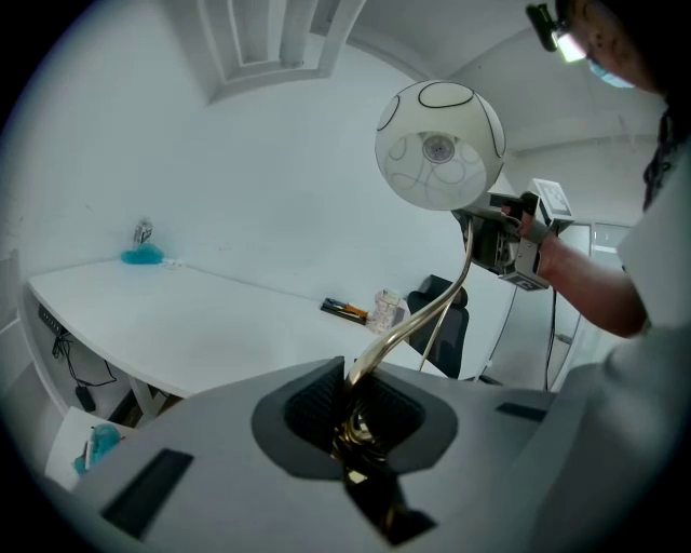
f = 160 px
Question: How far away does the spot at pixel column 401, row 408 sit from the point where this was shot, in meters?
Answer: 0.062 m

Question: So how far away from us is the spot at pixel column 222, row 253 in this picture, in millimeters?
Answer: 623 mm

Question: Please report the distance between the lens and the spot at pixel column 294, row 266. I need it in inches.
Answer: 28.6 in

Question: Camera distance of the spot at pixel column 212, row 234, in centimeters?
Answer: 59.3 cm

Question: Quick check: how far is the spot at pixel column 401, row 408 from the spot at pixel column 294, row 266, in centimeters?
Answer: 72.2 cm

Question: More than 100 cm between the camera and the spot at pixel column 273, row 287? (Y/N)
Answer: N

